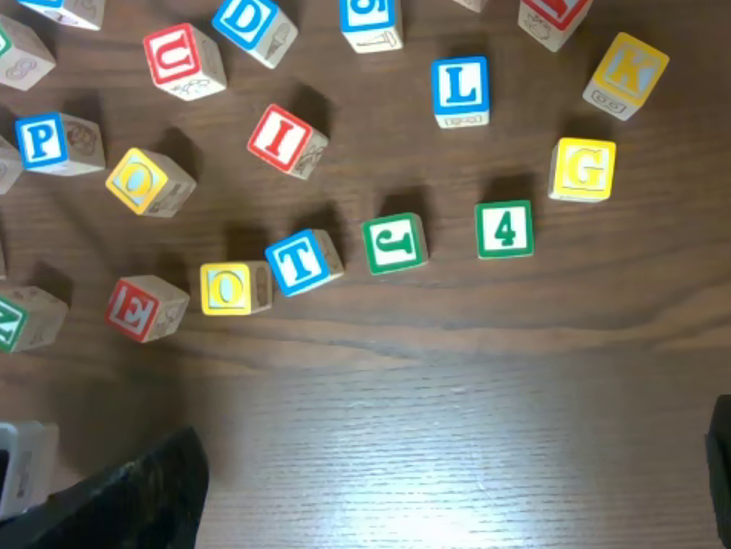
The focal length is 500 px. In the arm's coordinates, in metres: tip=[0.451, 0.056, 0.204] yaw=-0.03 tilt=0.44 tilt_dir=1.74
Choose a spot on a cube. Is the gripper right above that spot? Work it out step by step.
Cube: pixel (149, 182)
Where the gripper would land: (474, 328)
Error right in the image ≈ -0.189 m
Error up in the image ≈ 0.086 m
Image right, in the arm's axes = (cos(yaw), sin(yaw)) = (cos(-0.03), sin(-0.03)) = (1.000, -0.030)
Image up, in the arm's axes = (-sin(yaw), cos(yaw)) = (0.030, 1.000)
Move = error right · image right + error up · image up = -0.189 · (1.000, -0.030) + 0.086 · (0.030, 1.000) = (-0.186, 0.092) m
Target = tip + move = (0.451, 0.056) + (-0.186, 0.092) = (0.265, 0.148) m
Distance to move = √((-0.186)² + 0.092²) = 0.208 m
Lined up (within 0.02 m)? 0.208 ≥ 0.02, so no
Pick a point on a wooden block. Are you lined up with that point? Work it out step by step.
Wooden block: pixel (149, 303)
Where the gripper would land: (474, 328)
Error right in the image ≈ -0.191 m
Error up in the image ≈ 0.015 m
Image right, in the arm's axes = (cos(yaw), sin(yaw)) = (cos(-0.03), sin(-0.03)) = (1.000, -0.030)
Image up, in the arm's axes = (-sin(yaw), cos(yaw)) = (0.030, 1.000)
Move = error right · image right + error up · image up = -0.191 · (1.000, -0.030) + 0.015 · (0.030, 1.000) = (-0.191, 0.021) m
Target = tip + move = (0.451, 0.056) + (-0.191, 0.021) = (0.260, 0.077) m
Distance to move = √((-0.191)² + 0.021²) = 0.192 m
Lined up (within 0.02 m)? 0.192 ≥ 0.02, so no
